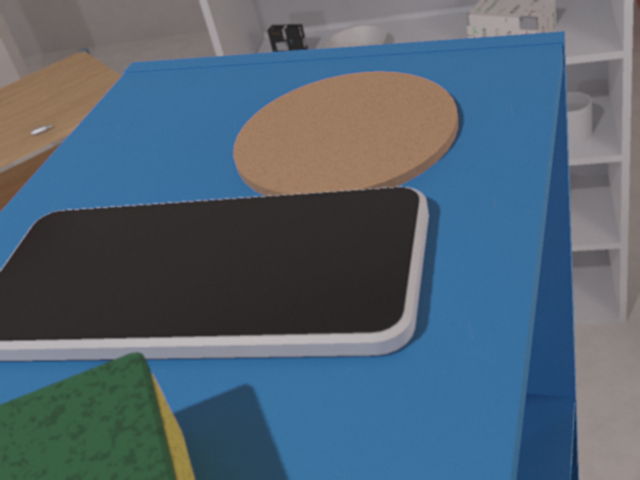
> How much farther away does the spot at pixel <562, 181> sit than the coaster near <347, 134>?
About 0.072 meters.
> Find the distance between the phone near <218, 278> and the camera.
About 0.257 meters.
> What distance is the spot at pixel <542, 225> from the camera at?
About 0.263 meters.
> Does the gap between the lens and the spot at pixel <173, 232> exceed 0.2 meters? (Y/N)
Y.
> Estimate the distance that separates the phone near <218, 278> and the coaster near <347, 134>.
About 0.090 meters.
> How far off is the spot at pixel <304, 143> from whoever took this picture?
About 0.318 meters.
